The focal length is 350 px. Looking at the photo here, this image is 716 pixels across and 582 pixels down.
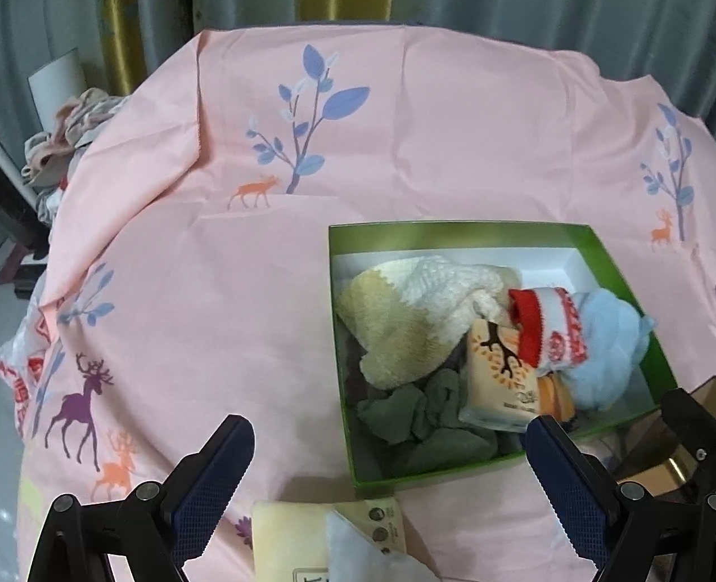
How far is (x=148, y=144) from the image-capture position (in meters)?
0.388

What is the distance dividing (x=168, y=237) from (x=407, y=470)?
35.9cm

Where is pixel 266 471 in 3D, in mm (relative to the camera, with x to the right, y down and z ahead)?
(-70, 130, 223)

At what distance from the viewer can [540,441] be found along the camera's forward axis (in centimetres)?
8.6

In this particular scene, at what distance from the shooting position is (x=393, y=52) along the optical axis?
37.6 centimetres

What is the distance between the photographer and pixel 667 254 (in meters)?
0.368

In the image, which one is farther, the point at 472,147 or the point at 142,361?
the point at 472,147

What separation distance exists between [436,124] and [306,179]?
0.599 feet

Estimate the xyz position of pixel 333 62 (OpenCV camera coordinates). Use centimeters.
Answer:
(-3.9, -30.0, 38.5)

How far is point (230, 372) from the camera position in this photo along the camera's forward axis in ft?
0.888

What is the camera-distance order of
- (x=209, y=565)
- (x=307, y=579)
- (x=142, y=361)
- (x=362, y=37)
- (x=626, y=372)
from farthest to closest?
(x=362, y=37)
(x=142, y=361)
(x=626, y=372)
(x=209, y=565)
(x=307, y=579)

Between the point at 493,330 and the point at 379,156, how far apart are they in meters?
0.301

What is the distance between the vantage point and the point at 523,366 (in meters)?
0.203

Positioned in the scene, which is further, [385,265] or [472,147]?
[472,147]

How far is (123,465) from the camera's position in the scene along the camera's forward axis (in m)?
0.200

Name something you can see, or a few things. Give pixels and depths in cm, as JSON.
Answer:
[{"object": "light blue plush", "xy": [608, 352], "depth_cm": 21.1}, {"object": "red-and-white sock", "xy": [549, 329], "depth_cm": 20.3}, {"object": "pink deer-print cloth", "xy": [395, 149], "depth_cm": 42.5}, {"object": "green box", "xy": [350, 352], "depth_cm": 27.8}, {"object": "cream towel", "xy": [417, 318], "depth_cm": 21.0}, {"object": "yellow tissue pack", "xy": [333, 571], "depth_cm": 13.8}]

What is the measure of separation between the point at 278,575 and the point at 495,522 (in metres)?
0.158

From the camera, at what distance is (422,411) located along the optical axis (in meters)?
0.205
